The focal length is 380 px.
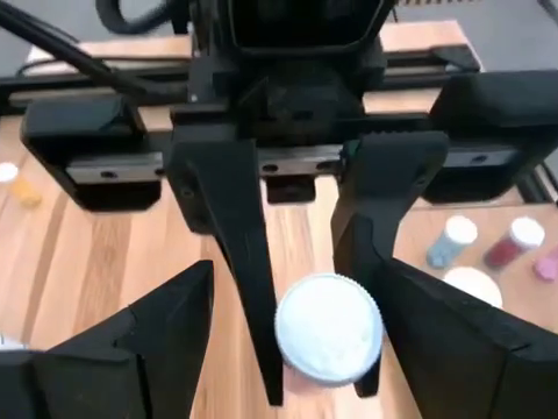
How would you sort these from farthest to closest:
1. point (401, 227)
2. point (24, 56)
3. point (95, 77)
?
point (24, 56) > point (95, 77) > point (401, 227)

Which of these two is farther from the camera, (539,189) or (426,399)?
(539,189)

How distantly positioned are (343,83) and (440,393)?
0.10 m

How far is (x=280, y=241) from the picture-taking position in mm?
448

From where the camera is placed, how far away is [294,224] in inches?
18.17

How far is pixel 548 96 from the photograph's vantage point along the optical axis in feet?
0.41

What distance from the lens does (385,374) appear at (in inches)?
14.51

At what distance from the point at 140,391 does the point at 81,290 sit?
41.3cm

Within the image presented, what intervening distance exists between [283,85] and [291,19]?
2.0 cm

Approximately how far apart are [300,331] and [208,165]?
5.5cm

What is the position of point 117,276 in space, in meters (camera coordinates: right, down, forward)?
(-0.186, 0.077, 0.423)

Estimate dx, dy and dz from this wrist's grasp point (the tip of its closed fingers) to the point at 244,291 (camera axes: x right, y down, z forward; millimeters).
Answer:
(-16, 5, 2)

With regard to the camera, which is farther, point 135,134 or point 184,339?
point 135,134

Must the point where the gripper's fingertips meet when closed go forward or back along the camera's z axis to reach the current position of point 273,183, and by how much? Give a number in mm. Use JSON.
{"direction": "forward", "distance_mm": 55}

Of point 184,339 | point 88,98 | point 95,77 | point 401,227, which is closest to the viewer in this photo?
point 184,339

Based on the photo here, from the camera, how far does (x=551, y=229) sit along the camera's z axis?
0.41m

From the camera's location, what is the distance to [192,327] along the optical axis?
0.08 m

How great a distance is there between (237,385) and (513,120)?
1.089 feet

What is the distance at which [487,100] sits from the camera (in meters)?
0.12

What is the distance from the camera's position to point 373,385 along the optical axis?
0.10m

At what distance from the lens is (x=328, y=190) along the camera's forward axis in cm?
48.9

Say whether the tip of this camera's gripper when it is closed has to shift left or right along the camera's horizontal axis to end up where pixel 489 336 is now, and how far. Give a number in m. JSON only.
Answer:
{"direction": "right", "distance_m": 0.029}

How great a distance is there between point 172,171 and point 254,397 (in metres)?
0.31

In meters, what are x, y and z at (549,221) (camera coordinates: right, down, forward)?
(0.290, 0.013, 0.412)

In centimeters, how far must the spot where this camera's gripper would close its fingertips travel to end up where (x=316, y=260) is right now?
33.1

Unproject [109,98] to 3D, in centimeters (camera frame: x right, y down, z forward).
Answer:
(-5.6, -3.7, 12.2)

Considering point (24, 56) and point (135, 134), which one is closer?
point (135, 134)
